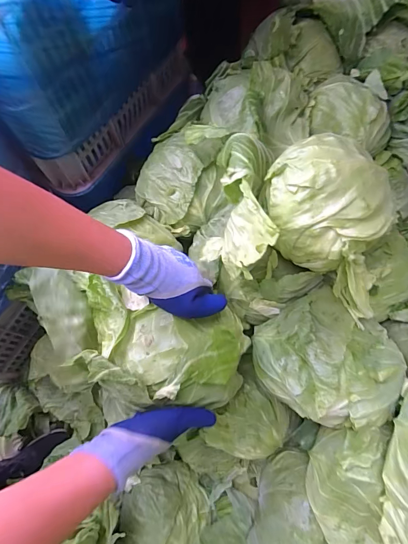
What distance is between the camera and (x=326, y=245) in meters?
0.418

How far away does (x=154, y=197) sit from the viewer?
54.3 cm

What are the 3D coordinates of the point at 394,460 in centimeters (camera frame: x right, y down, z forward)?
(21.1, 20.9, 38.8)

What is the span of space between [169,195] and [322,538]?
51.8cm

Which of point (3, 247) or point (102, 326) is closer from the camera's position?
point (3, 247)

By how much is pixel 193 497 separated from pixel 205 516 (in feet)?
0.114

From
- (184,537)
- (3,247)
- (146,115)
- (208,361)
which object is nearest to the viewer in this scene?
(3,247)

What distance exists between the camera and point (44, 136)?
52.6 cm

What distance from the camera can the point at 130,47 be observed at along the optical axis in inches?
22.19

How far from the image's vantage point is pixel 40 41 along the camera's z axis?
0.432 metres

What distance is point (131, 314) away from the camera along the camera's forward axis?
1.503 ft

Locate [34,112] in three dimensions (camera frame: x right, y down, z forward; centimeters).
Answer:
(-23.4, -22.0, 48.5)

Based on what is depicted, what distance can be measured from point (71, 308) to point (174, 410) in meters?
0.194

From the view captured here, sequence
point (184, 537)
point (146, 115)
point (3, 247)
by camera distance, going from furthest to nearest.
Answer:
point (146, 115) → point (184, 537) → point (3, 247)

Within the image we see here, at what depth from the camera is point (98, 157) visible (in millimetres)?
662

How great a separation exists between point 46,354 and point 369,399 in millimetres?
572

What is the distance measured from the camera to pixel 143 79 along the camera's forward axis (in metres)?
0.637

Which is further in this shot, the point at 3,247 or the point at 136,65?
the point at 136,65

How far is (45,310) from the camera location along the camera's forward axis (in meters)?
0.471

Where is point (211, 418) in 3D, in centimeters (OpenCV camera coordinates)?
(1.0, 18.8, 44.8)

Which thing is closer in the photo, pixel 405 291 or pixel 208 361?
pixel 208 361

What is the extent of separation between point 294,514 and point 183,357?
28.4 centimetres

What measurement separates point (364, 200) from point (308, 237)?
0.237 feet
